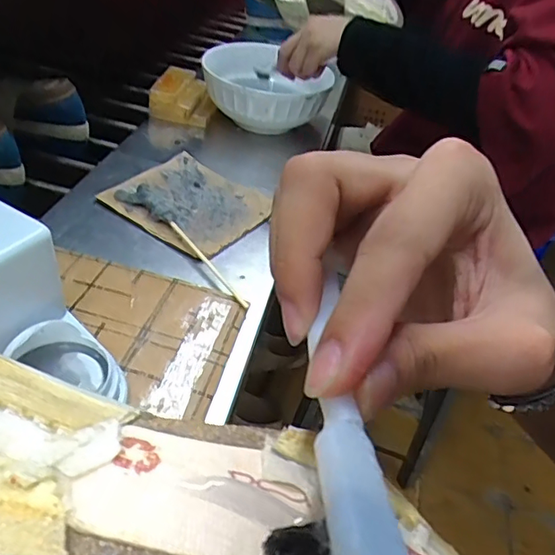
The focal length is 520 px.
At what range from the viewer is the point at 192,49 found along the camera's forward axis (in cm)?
104.4

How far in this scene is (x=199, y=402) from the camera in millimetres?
372

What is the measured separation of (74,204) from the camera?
54.2 cm

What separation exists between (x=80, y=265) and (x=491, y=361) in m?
0.392

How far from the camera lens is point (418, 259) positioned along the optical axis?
134 mm

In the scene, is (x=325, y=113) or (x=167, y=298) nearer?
(x=167, y=298)

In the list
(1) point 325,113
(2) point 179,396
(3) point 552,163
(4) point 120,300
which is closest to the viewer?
(2) point 179,396

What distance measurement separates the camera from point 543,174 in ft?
1.991

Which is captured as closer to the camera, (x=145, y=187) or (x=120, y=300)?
(x=120, y=300)

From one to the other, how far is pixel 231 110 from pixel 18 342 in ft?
1.514

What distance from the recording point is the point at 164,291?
1.466ft

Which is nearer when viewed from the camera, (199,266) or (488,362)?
(488,362)

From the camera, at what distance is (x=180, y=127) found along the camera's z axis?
2.323 ft

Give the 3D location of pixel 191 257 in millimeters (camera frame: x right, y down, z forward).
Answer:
(-81, -19, 496)

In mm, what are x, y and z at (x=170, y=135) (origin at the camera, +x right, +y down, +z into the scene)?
(-144, -192, 702)

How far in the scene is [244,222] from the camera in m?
0.557

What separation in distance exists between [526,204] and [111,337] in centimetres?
53.6

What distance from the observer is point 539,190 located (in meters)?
0.647

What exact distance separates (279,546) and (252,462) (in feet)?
0.078

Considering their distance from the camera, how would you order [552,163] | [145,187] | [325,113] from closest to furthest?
[145,187] → [552,163] → [325,113]

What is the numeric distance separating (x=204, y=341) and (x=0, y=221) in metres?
0.168

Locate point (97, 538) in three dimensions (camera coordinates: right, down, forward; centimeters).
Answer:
(-3.0, 4.4, 8.8)
